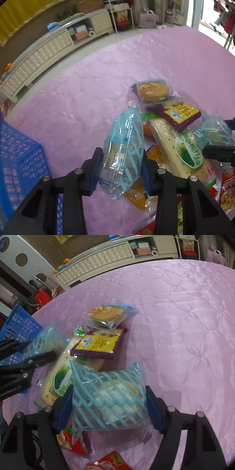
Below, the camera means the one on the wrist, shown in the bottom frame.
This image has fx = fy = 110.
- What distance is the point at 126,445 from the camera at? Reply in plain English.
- It's roughly 10.6 cm from the lens.
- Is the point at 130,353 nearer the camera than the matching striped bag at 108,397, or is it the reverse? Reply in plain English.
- The matching striped bag at 108,397, it seems.
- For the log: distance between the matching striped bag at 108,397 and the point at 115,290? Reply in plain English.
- 24.0 cm or so.
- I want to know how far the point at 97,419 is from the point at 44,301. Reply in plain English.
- Roughly 208.0 cm in a straight line.
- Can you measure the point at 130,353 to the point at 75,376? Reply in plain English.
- It comes to 8.5 cm.
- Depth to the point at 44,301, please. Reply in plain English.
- The camera is 145.6 cm from the point at 44,301.
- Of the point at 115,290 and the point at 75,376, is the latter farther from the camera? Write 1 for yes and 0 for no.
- 0
